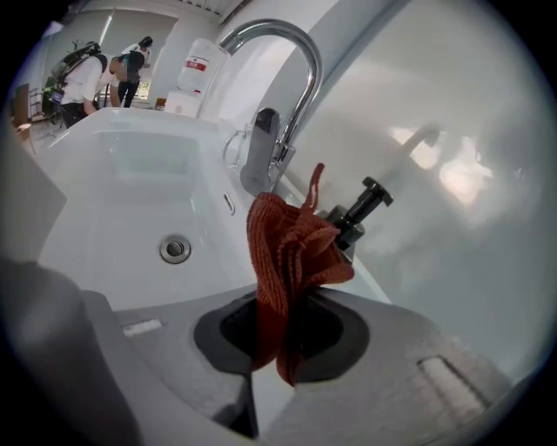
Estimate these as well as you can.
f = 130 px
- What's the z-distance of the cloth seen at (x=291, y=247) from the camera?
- 8.3 cm
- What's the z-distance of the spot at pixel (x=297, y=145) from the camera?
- 43.4 cm
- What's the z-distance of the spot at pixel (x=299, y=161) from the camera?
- 43.2 cm
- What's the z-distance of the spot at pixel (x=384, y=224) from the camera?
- 27.3 cm
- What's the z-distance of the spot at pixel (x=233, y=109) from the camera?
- 44.8 cm
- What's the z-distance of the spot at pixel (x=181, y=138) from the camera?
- 31.2 cm
